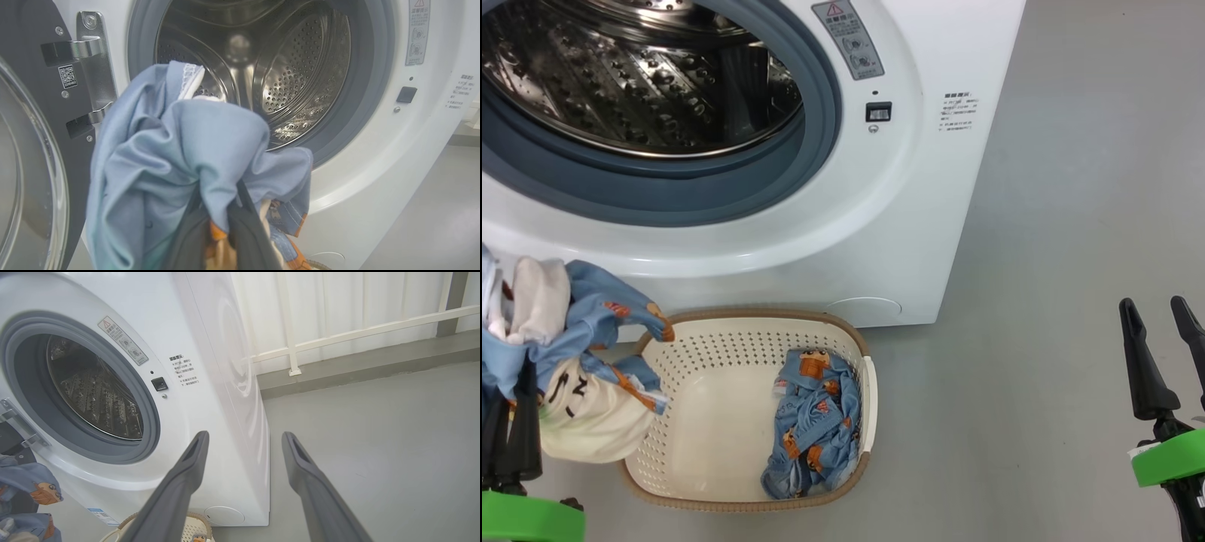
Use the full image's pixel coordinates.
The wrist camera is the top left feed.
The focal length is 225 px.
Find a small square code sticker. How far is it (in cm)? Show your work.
Position in the image: (67, 76)
Endpoints: (64, 66), (71, 87)
Span in the image = √((71 - 64)² + (87 - 66)²) = 22 px
Physical span ≈ 2.1 cm
Depth = focal length · physical span / span in the image = 225 · 2.1 / 22 = 21.5 cm
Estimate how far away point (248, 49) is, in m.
0.59
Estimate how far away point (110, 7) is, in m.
0.23
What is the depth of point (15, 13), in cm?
15.4
